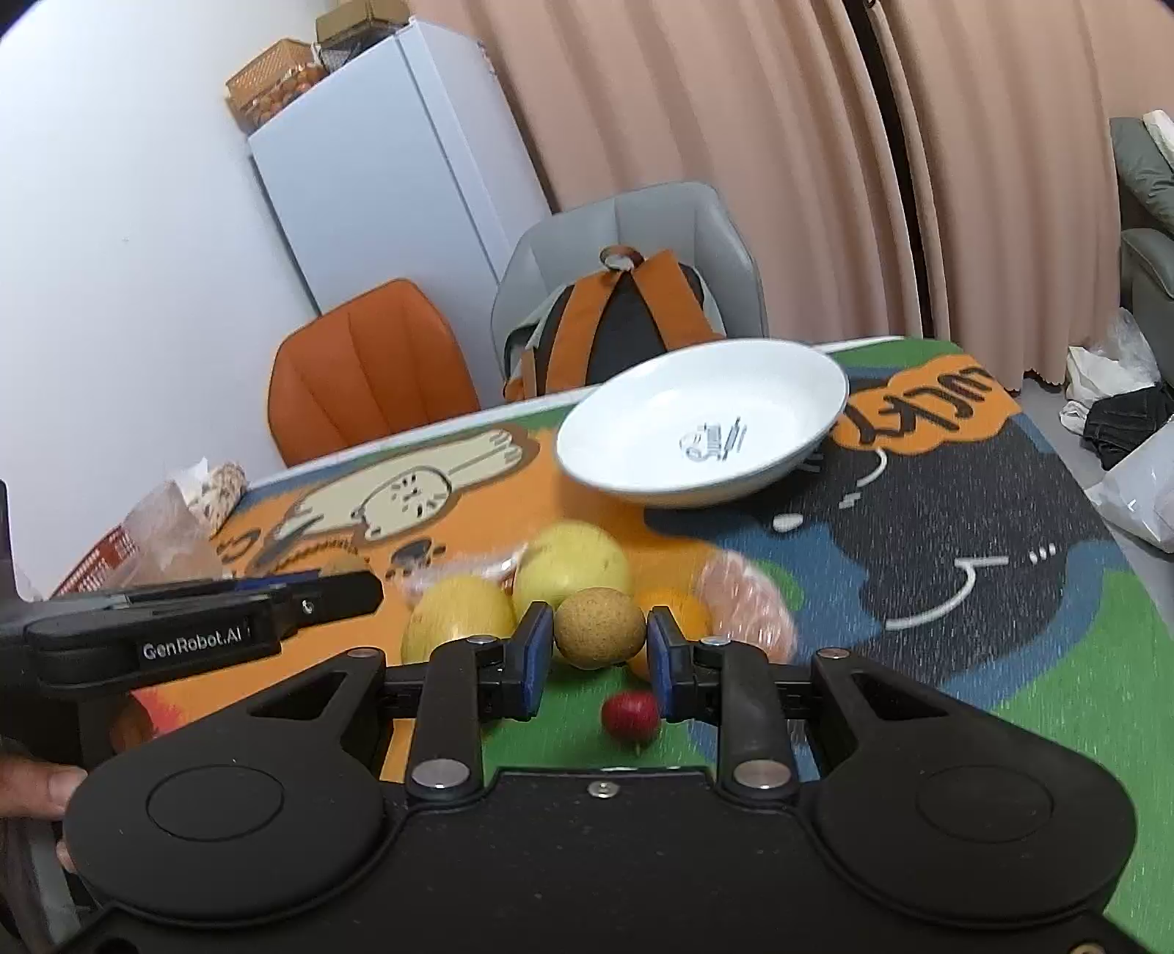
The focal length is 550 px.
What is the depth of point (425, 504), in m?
0.46
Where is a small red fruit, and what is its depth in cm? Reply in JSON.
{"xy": [629, 714], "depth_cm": 20.6}
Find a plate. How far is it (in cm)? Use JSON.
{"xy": [639, 434], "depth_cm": 41.2}
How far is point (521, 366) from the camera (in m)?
0.83
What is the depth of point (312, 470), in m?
0.67
